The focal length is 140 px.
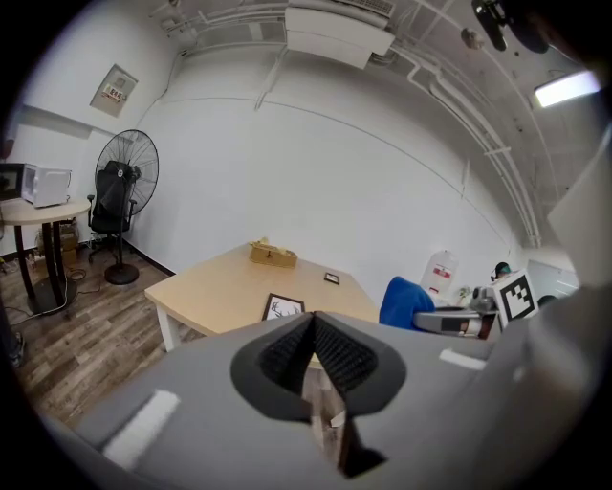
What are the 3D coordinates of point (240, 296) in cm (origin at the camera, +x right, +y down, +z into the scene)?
(-25.5, 19.5, 49.5)

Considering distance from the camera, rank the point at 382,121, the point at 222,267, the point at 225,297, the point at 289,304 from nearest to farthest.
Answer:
the point at 225,297
the point at 289,304
the point at 222,267
the point at 382,121

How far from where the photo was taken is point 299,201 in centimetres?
124.9

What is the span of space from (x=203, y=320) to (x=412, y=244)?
5.603 ft

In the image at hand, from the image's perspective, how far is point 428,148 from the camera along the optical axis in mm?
1158

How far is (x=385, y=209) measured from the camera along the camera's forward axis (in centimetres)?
125.7

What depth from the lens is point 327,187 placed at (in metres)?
1.230

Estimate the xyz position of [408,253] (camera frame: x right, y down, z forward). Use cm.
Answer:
(104.6, 9.2, 132.1)

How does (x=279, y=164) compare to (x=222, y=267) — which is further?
(x=279, y=164)

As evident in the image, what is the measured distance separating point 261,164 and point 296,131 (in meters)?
0.459

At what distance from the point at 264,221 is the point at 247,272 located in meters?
0.681

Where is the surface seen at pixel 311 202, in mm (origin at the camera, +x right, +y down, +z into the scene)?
(27, -374, 1250)

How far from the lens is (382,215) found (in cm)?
126.7

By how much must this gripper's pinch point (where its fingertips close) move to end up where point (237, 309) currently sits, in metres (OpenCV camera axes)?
(-0.239, 0.160, 0.309)

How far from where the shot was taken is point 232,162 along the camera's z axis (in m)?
1.189

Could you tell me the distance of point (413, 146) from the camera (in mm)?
1159

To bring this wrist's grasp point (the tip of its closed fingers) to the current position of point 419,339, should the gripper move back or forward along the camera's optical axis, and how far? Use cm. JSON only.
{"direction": "back", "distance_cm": 5.8}

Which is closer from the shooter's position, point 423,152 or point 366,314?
point 366,314

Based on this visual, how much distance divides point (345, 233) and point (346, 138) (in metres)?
0.912

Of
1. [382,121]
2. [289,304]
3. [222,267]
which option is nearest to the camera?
[289,304]

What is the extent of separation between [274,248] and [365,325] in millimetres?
952

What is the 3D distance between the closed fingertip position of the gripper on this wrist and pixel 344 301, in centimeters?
70.4

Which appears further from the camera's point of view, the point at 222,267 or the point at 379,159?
the point at 379,159

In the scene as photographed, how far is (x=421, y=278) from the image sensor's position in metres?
1.363

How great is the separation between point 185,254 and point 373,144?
7.468ft

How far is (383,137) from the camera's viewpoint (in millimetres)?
1151

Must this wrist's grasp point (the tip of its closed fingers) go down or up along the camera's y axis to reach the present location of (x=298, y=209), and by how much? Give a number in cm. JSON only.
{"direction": "up", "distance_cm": 36.9}
